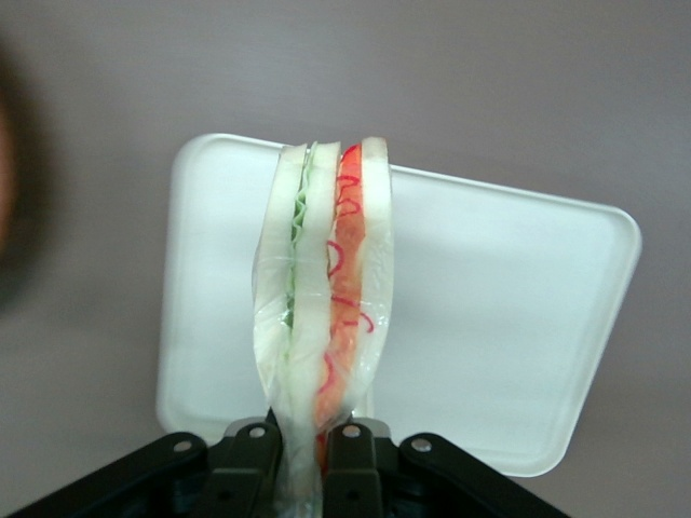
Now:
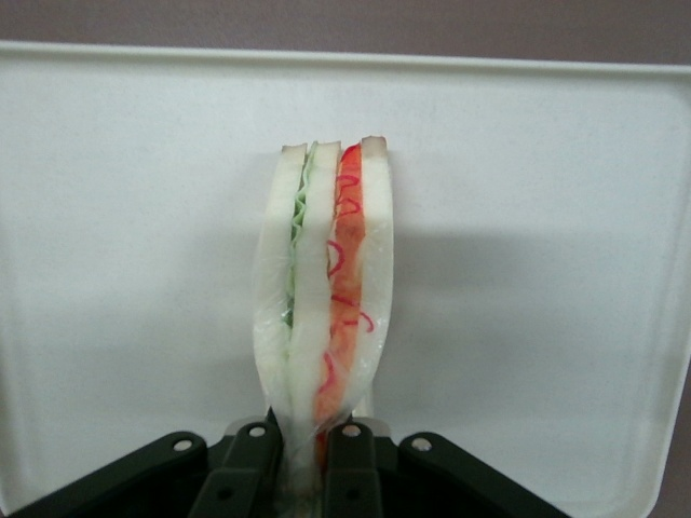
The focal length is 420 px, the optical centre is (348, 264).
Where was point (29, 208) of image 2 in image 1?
[231, 227]
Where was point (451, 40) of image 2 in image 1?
[497, 173]
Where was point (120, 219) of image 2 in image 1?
hidden
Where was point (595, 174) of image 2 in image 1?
[563, 259]
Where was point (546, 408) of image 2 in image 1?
[511, 392]
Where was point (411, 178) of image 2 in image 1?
[459, 245]
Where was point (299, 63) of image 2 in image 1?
[410, 171]
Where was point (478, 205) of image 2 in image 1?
[494, 267]
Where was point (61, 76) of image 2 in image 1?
[271, 155]
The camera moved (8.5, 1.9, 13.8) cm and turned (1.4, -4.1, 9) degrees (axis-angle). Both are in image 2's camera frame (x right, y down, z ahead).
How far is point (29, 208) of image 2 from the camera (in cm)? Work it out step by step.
Match in image 1: (231, 227)
Lens distortion: small
With the camera's turn undone = (231, 227) rotated by (-1.4, 4.1, -9) degrees = (259, 254)
Disparity in x = 259 - 29 = 230 px
Pixels from centre = 259 - 348 = -89 px
Depth = (focal length * move right - pixels from centre * move ahead) / disparity = (420 * 8.5 - (-89) * 13.8) / 230 = (3570 - (-1228.2)) / 230 = 4798.2 / 230 = 20.9 cm
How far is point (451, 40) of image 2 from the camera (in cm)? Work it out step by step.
Match in image 1: (497, 173)
Lens distortion: small
With the camera's turn undone = (497, 173) rotated by (-1.4, 4.1, -9) degrees = (515, 156)
Disparity in y = 156 - 40 = 116 px
Pixels from centre = 156 - 264 = -108 px
Depth = (focal length * move down - pixels from centre * move ahead) / disparity = (420 * 1.9 - (-108) * 13.8) / 116 = (798 - (-1490.4)) / 116 = 2288.4 / 116 = 19.7 cm
